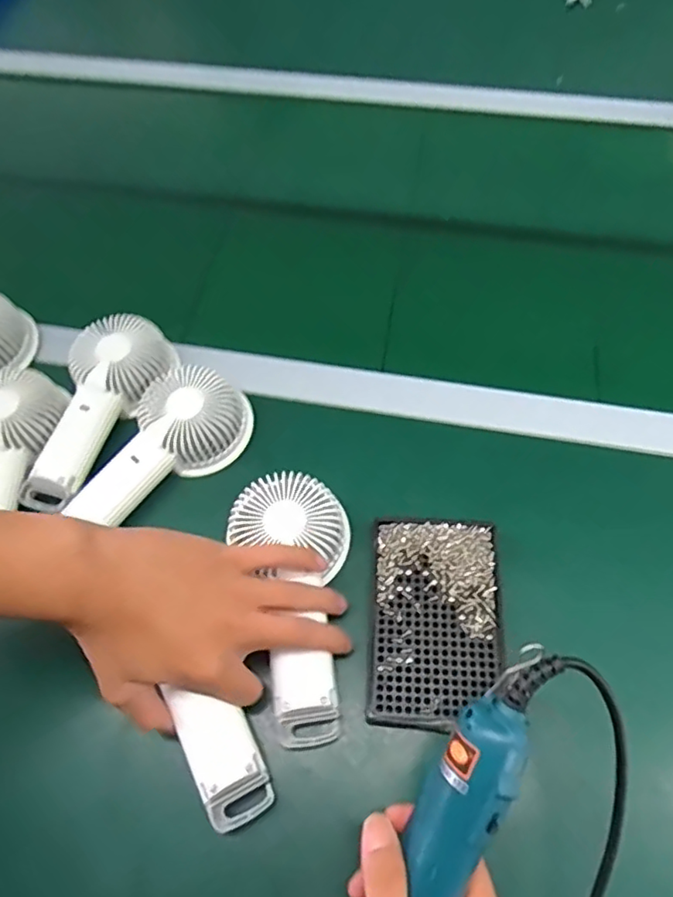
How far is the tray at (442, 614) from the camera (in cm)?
41.0
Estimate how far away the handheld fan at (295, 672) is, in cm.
40.6
